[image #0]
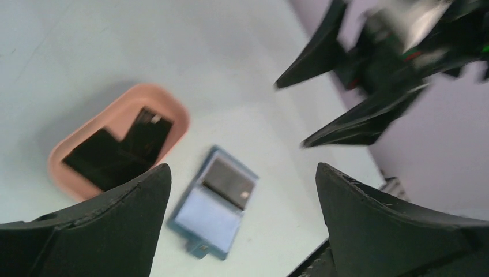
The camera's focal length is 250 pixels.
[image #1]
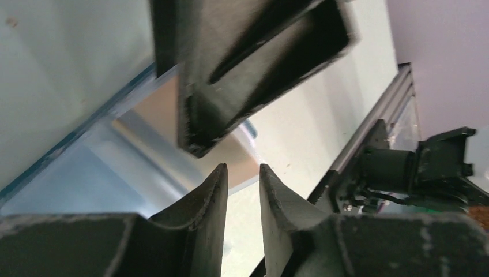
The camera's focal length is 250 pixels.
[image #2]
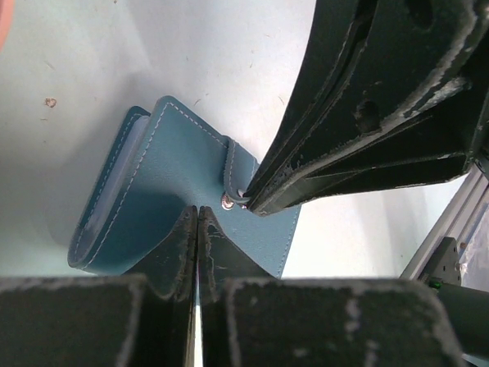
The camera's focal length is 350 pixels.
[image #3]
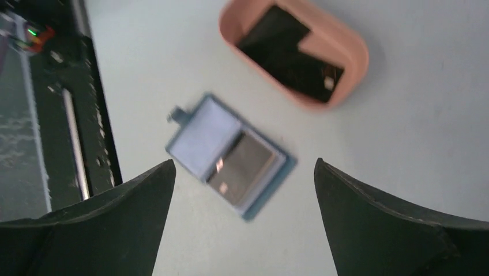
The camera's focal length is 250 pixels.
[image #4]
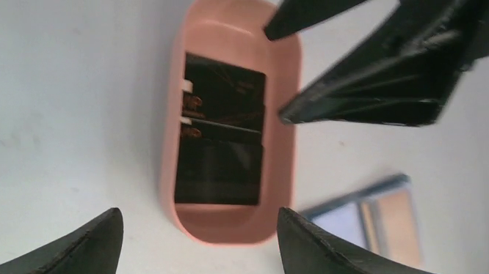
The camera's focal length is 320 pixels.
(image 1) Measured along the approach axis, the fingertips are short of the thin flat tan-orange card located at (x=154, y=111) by 1.3 inches.
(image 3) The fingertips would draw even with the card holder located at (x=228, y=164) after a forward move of 3.9 inches.
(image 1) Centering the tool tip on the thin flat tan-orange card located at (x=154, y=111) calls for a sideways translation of 2.2 inches left.
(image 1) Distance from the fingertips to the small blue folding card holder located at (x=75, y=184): 3.6 inches.
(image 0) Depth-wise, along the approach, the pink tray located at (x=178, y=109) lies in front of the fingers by 8.1 inches.
